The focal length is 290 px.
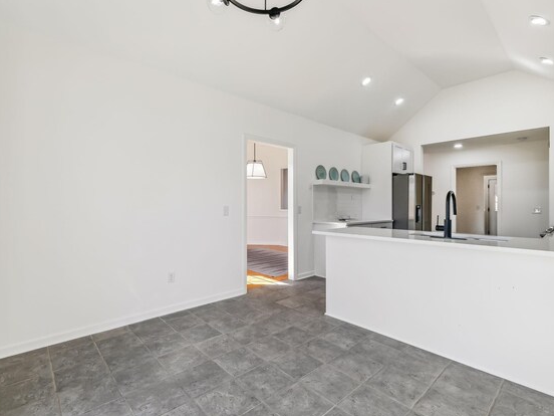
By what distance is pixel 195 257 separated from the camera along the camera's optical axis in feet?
11.0

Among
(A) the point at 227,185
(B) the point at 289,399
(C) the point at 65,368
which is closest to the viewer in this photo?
(B) the point at 289,399

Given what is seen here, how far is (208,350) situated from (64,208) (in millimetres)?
1760

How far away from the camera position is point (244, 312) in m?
3.21

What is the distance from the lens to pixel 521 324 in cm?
197

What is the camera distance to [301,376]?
78.4 inches

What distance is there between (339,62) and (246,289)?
327 cm

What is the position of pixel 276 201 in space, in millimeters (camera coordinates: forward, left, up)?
(8261, 25, 184)

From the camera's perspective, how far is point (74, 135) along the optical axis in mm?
2553

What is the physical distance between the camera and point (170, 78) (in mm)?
3160

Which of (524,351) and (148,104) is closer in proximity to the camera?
(524,351)

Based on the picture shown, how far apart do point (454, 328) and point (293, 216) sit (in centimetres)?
267

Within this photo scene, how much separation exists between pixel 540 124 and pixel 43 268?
6.59 metres

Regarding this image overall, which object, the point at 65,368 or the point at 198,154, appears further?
the point at 198,154

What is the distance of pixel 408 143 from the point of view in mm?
5953

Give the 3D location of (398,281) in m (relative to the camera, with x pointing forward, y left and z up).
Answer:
(2.58, -1.07, -0.65)

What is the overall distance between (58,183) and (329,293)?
2789mm

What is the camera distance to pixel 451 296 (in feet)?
7.46

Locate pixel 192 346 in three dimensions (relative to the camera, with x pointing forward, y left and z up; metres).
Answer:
(2.42, 0.72, -1.17)

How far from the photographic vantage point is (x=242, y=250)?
385cm

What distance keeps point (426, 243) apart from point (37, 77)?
347 cm

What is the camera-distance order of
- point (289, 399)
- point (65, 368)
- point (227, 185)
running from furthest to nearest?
point (227, 185) → point (65, 368) → point (289, 399)
